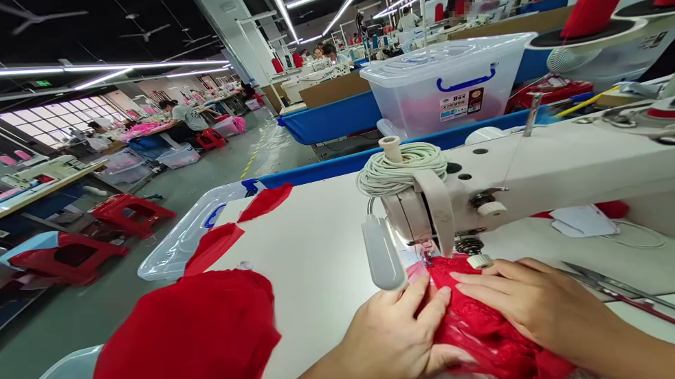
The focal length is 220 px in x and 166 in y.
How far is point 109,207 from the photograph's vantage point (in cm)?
233.6

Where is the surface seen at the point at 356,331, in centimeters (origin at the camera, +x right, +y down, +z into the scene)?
(2.0, 19.7, 23.6)

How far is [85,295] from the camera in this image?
1.941 meters

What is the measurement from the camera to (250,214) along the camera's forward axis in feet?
1.845

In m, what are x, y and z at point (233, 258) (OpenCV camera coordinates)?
(-0.208, 0.184, 0.446)

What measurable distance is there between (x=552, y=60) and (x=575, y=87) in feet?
1.313

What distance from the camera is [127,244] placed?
93.51 inches

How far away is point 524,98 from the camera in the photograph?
1.568 m

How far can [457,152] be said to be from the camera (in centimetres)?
19.2

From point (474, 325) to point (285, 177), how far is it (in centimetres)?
63.8

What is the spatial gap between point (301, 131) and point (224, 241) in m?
1.290

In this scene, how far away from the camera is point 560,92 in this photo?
1.361 metres

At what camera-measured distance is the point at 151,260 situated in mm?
724

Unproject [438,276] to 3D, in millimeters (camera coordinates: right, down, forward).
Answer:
(138, 156, 303)

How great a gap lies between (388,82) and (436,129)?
11.23 inches

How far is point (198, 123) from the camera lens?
15.027ft

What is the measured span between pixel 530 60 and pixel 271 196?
2.717 m
